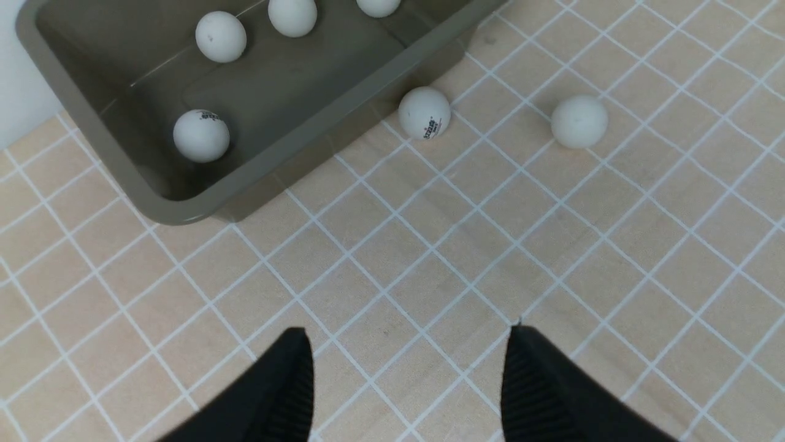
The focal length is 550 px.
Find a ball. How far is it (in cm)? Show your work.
Pixel: (579, 118)
Edges: (579, 95), (579, 148)
Apparent size = 148 - 95 = 53 px
True size ≈ 3.8 cm
Depth = focal length · true size / apparent size = 550 · 3.8 / 53 = 39.4 cm
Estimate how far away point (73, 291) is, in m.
0.404
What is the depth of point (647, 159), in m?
0.426
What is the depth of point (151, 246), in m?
0.415
